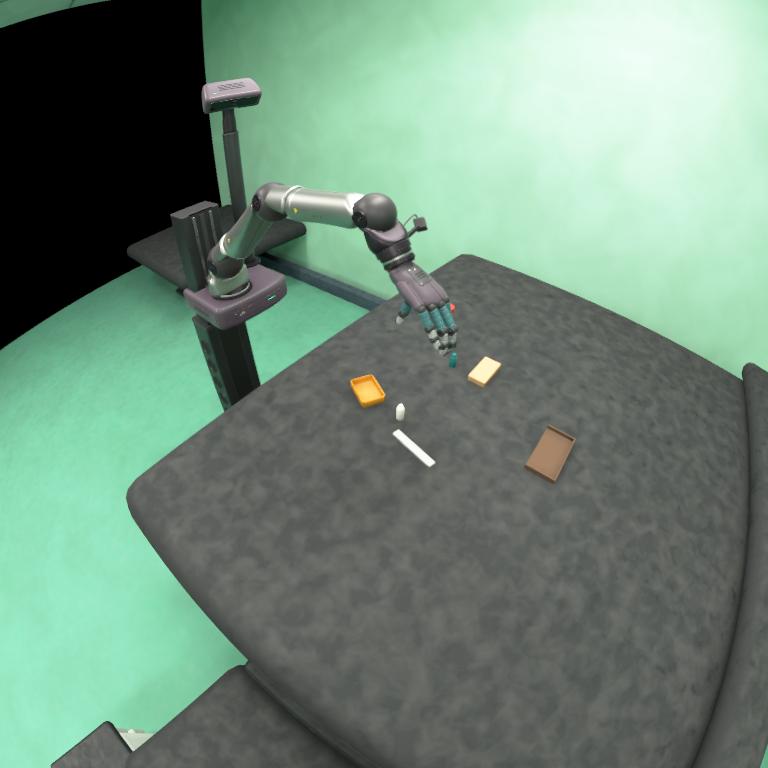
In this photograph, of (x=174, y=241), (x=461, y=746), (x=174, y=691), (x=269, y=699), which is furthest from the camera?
(x=174, y=241)

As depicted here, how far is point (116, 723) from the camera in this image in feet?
2.99

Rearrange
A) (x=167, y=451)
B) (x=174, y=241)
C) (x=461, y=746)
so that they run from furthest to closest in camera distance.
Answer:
1. (x=174, y=241)
2. (x=167, y=451)
3. (x=461, y=746)

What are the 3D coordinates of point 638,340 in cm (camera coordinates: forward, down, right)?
(138.8, -18.0, 105.2)

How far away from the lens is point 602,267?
1806 mm

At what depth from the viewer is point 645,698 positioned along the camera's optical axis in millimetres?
497

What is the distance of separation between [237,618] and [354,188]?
266.1 cm

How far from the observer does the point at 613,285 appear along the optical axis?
1.82m

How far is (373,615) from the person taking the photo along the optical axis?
685 millimetres

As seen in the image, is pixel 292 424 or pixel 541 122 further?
pixel 541 122

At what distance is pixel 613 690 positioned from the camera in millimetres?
527

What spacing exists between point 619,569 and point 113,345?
11.409 feet

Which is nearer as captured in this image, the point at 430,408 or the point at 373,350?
the point at 430,408

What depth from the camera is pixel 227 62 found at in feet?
8.12

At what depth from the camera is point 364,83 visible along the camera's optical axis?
78.44 inches

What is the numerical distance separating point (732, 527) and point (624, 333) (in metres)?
0.91

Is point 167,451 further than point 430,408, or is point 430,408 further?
point 167,451

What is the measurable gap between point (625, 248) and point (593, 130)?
619 millimetres

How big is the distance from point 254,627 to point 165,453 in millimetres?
1646

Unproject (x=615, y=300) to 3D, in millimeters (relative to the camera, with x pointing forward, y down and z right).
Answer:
(1853, -454, 1257)

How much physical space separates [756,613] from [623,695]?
395 millimetres

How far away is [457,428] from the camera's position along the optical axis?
1.05m

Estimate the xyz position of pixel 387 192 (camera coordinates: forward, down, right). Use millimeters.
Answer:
(2415, -1277, 23)
